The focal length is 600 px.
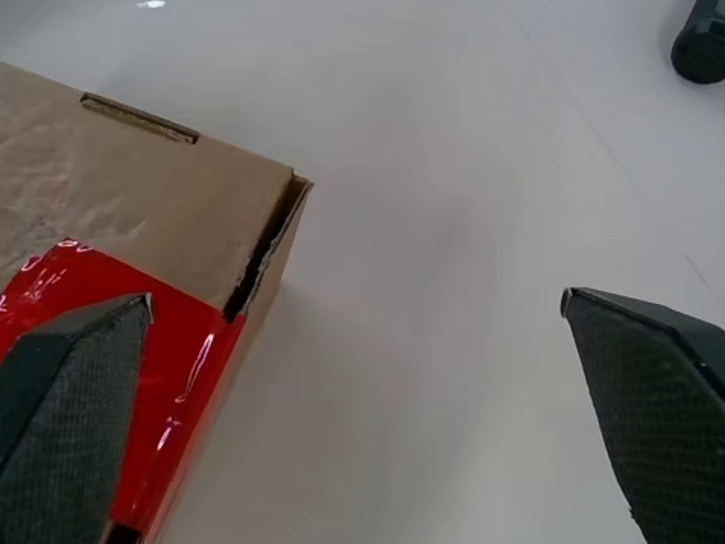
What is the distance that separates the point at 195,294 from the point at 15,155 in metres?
0.060

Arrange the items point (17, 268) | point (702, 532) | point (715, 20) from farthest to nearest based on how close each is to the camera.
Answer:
point (715, 20), point (17, 268), point (702, 532)

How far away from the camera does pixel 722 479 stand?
0.066 meters

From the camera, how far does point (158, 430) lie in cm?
12.2

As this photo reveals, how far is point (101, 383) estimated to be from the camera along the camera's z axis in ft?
0.262

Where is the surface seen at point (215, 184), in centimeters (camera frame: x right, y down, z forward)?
(-4.0, -2.3, 15.9)

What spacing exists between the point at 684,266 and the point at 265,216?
176mm

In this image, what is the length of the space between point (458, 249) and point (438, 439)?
74mm

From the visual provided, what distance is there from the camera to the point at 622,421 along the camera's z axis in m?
0.087

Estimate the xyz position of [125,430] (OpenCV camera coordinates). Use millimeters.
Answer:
(-37, 25, 92)

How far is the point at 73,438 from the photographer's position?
0.070 m

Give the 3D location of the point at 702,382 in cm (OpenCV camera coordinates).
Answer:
(3.8, 1.2, 6.9)

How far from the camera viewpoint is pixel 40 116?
0.508 ft

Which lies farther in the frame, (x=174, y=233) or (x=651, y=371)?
(x=174, y=233)

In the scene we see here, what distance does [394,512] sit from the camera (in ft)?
0.560

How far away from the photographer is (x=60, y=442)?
6.6 centimetres

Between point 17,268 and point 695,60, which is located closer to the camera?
point 17,268

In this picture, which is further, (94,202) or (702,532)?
(94,202)

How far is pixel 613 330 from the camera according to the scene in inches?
3.53

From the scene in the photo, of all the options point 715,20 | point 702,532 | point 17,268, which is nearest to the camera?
point 702,532

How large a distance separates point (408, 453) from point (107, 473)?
112mm

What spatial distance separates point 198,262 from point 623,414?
100mm
